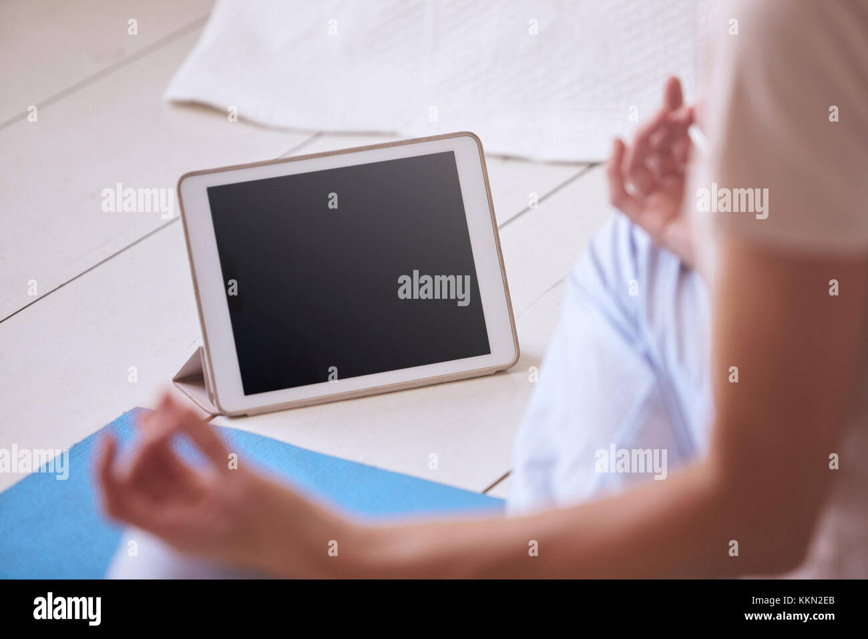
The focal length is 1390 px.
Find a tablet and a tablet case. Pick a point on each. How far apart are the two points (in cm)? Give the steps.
Tablet: pixel (347, 274), depth ≈ 98.8 cm
Tablet case: pixel (198, 361), depth ≈ 100.5 cm
Offset in the image plane ≈ 12.5 cm
Depth offset = 100.5 − 98.8 = 1.7 cm
Straight-line distance = √(offset in the image plane² + depth offset²) = √(12.5² + 1.7²) = 12.6 cm
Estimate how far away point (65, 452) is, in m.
0.976
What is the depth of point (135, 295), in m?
1.137
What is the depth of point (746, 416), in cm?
59.9
